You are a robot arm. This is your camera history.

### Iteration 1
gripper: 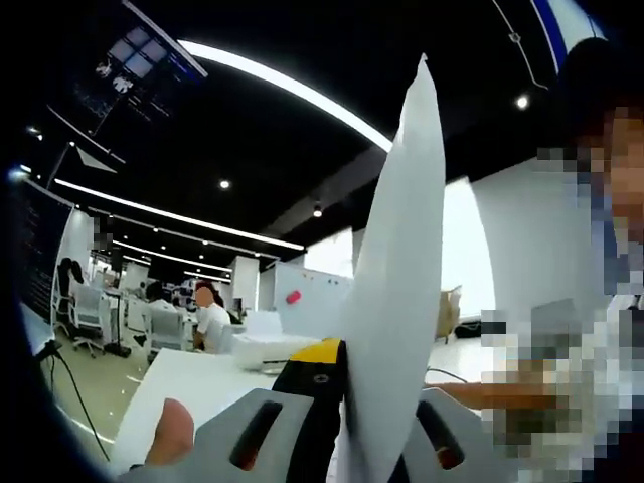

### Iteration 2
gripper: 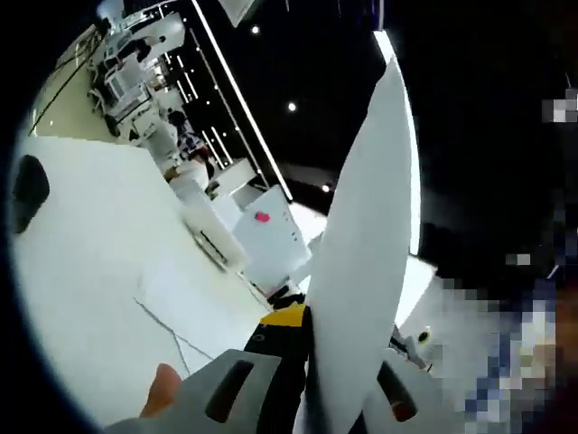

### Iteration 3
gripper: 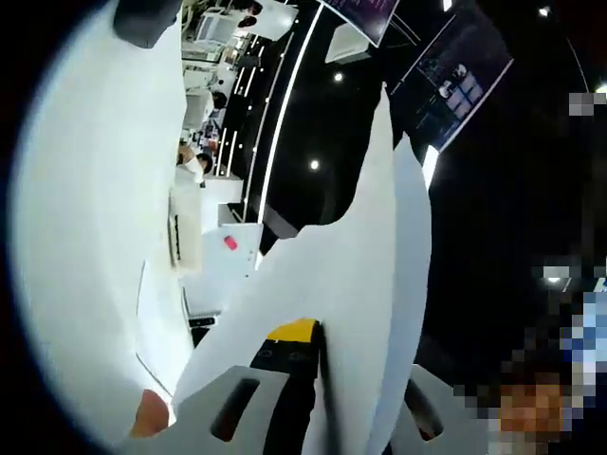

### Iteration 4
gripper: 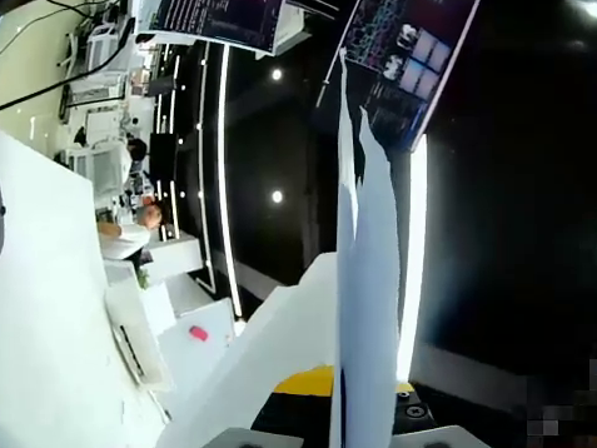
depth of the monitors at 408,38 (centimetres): 46
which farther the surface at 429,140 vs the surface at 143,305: surface at 429,140
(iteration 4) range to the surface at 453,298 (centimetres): 187
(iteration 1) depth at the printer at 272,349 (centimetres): 84
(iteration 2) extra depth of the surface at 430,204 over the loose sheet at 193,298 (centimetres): 179
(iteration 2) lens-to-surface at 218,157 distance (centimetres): 577
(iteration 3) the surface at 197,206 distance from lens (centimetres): 71
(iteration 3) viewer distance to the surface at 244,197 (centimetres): 552
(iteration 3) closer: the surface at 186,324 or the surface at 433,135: surface at 433,135
